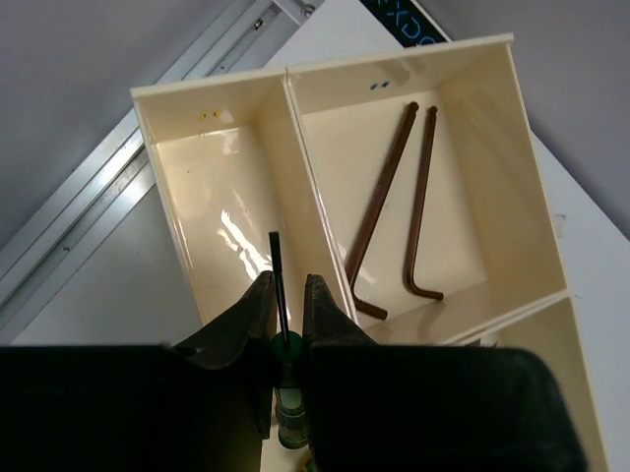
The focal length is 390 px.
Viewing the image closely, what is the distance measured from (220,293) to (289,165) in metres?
0.094

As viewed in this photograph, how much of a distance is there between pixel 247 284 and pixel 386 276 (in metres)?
0.101

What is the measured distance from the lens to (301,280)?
0.261 metres

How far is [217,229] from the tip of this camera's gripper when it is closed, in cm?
11.6

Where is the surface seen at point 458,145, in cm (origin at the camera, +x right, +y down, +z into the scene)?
(11.7, -7.4, 30.0)

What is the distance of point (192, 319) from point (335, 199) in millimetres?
125

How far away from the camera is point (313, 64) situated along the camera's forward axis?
0.641ft

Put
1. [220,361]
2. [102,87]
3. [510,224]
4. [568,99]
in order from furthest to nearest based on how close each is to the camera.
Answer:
[568,99], [510,224], [102,87], [220,361]

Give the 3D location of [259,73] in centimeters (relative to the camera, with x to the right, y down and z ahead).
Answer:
(-2.3, -8.1, 18.7)

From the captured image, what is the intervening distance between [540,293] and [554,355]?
0.177 ft

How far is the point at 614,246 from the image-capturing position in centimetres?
36.0

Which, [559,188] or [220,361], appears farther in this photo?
[559,188]

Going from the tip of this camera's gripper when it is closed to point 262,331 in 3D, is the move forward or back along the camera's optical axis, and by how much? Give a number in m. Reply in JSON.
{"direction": "back", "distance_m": 0.060}

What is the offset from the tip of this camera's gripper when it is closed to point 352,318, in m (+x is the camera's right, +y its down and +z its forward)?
(0.029, 0.024, 0.051)

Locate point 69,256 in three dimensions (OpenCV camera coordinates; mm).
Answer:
(-152, 10, 244)

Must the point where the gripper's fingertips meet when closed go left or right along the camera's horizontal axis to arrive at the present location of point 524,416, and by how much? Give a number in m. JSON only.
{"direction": "right", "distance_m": 0.022}

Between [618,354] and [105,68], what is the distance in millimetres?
474

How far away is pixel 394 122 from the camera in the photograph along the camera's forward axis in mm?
289

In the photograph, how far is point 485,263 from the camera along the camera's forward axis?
0.308m

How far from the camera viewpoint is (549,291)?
0.248m

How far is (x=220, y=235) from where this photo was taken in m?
0.250

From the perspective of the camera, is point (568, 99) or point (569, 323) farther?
point (568, 99)

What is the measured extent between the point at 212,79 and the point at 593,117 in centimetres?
29.0

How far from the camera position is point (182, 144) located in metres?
0.245

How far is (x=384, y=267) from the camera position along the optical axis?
0.282m

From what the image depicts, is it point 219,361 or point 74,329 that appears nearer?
point 219,361

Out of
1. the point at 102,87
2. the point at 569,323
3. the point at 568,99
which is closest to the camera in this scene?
the point at 102,87
